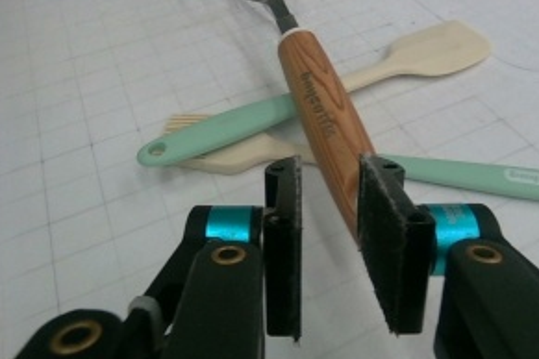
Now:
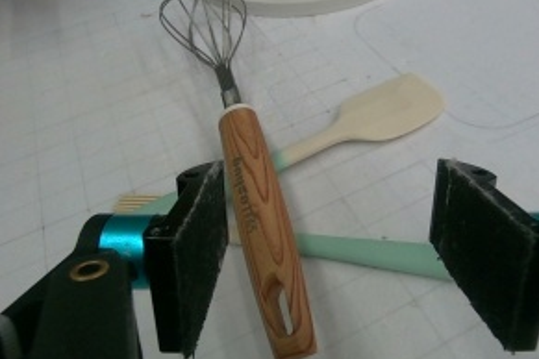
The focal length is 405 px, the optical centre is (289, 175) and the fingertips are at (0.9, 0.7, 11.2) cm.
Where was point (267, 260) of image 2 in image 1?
[350, 160]
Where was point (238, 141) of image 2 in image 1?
[304, 58]
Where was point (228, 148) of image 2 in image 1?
[294, 65]
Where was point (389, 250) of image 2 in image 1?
[456, 168]
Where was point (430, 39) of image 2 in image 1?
out of view
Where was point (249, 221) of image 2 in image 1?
[325, 127]
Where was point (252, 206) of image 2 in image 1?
[328, 113]
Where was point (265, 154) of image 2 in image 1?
[333, 72]
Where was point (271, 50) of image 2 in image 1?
out of view
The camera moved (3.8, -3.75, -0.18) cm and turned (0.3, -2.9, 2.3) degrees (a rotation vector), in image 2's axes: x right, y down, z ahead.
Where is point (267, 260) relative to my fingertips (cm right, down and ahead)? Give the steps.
In image 1: (350, 160)
Lens distortion: small
Corrected for the turn = (350, 160) rotated by (-0.3, 2.9, -2.3) degrees = (371, 159)
Disparity in x = 371 - 267 = 104 px
Pixels from centre = 371 - 289 = 82 px
Depth = (focal length * move right - pixels from centre * move ahead) / disparity = (405 * 3.8 - 82 * (-0.18)) / 104 = (1539 - (-14.76)) / 104 = 1553.76 / 104 = 14.9 cm
Right of the camera = (x - centre x) * depth / focal length = (267 - 289) * 14.9 / 405 = -0.8 cm
Down from the camera = (y - centre y) * depth / focal length = (260 - 175) * 14.9 / 405 = 3.1 cm
From the fingertips = (right, down, depth) - fingertips = (-0.8, 3.1, 14.9) - (0.9, 0.7, 11.2) = (-1.7, 2.4, 3.7) cm
Between the fingers? no
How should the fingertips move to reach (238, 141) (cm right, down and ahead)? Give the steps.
In image 1: (304, 58)
Lens distortion: small
Corrected for the turn = (304, 58) rotated by (-0.3, 2.9, -2.3) degrees = (320, 59)
Disparity in x = 320 - 238 = 82 px
Pixels from centre = 320 - 289 = 31 px
Depth = (focal length * move right - pixels from centre * move ahead) / disparity = (405 * 3.8 - 31 * (-0.18)) / 82 = (1539 - (-5.58)) / 82 = 1544.58 / 82 = 18.8 cm
Right of the camera = (x - centre x) * depth / focal length = (238 - 289) * 18.8 / 405 = -2.4 cm
Down from the camera = (y - centre y) * depth / focal length = (141 - 175) * 18.8 / 405 = -1.6 cm
From the fingertips = (right, down, depth) - fingertips = (-2.4, -1.6, 18.8) - (0.9, 0.7, 11.2) = (-3.3, -2.3, 7.6) cm
Between the fingers? no
